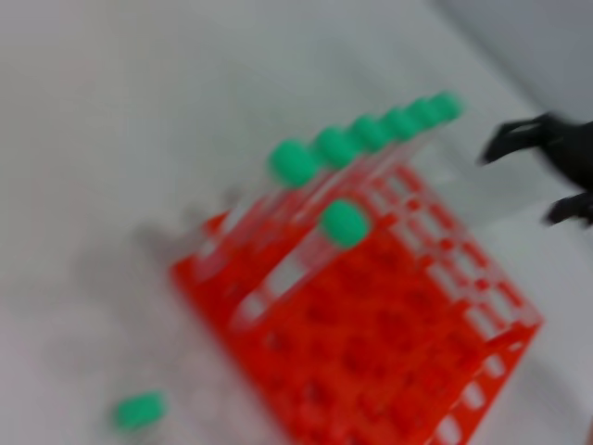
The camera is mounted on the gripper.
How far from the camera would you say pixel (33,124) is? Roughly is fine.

Approx. 32 cm.

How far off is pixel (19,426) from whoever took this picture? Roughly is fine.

Approx. 23 cm.

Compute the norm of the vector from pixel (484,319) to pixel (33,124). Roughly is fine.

Approx. 33 cm.

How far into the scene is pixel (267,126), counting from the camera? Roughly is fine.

Approx. 45 cm.

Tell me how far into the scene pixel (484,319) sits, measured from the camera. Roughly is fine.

Approx. 41 cm.

